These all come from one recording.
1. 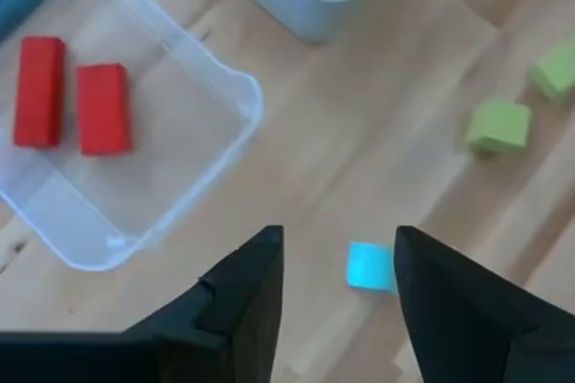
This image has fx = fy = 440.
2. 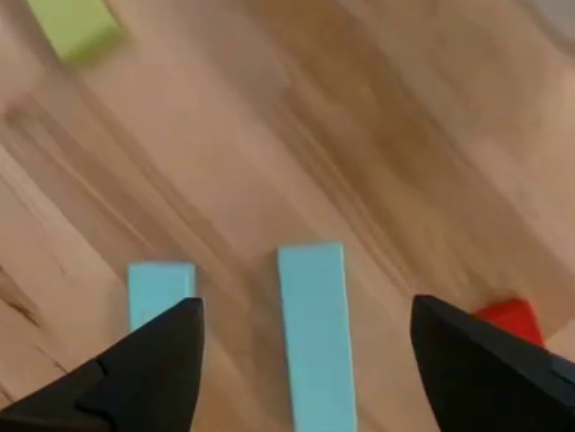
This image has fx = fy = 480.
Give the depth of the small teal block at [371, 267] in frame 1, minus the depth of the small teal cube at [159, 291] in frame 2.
79 millimetres
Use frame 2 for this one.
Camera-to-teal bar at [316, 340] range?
220 millimetres
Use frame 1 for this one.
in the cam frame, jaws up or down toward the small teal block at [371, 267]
Down
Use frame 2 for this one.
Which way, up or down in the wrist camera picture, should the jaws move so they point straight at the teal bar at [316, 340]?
Down
